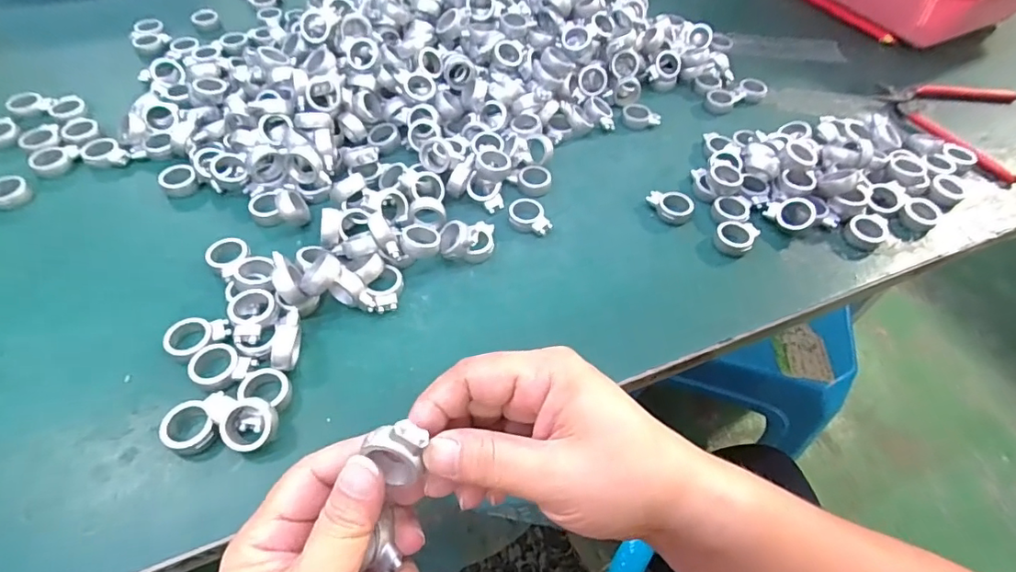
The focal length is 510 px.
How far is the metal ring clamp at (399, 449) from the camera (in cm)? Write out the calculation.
Opposite edges: (360, 446), (427, 446)
Actual size: about 2.6 cm
Size in pixels = 427 - 360 = 67 px
Distance = focal length * actual size / size in pixels = 510 * 2.6 / 67 = 19.8 cm
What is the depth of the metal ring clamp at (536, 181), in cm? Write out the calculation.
Opposite edges: (516, 181), (552, 181)
Actual size: about 2.7 cm
Size in pixels = 552 - 516 = 36 px
Distance = focal length * actual size / size in pixels = 510 * 2.7 / 36 = 38.2 cm
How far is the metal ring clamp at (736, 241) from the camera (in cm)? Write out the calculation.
Opposite edges: (714, 233), (760, 233)
Actual size: about 3.3 cm
Size in pixels = 760 - 714 = 46 px
Distance = focal length * actual size / size in pixels = 510 * 3.3 / 46 = 36.6 cm
